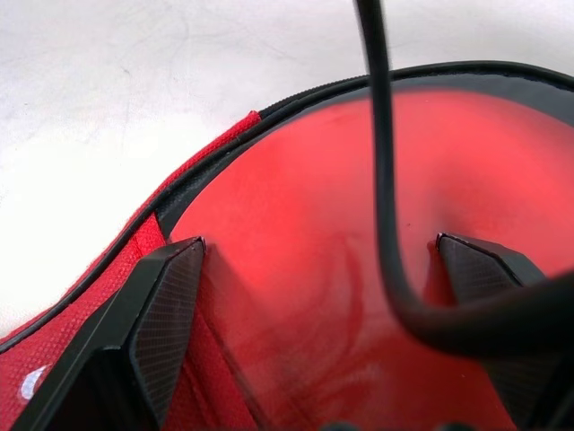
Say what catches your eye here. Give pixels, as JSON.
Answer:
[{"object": "black cable", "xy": [381, 180]}]

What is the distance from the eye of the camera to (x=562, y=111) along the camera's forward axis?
0.124 metres

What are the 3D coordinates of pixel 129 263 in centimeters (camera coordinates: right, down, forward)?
(-4.8, 1.5, 11.0)

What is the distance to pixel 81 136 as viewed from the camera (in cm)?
14.4

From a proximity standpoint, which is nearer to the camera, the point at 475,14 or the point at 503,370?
the point at 503,370

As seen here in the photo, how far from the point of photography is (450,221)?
105 millimetres

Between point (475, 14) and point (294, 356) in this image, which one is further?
point (475, 14)

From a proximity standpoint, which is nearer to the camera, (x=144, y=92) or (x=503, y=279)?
(x=503, y=279)

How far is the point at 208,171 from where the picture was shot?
0.118 meters

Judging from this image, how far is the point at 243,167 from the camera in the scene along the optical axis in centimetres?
11.6

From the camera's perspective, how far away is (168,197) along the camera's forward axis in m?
0.120

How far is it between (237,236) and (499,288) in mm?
69

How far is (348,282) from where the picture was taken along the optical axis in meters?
0.098

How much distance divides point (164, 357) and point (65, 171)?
99 millimetres

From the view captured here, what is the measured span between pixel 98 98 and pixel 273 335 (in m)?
0.131

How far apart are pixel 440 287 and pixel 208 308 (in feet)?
0.209

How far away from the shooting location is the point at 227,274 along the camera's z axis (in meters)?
0.102

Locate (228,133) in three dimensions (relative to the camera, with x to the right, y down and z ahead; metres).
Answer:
(-0.019, -0.029, 0.125)
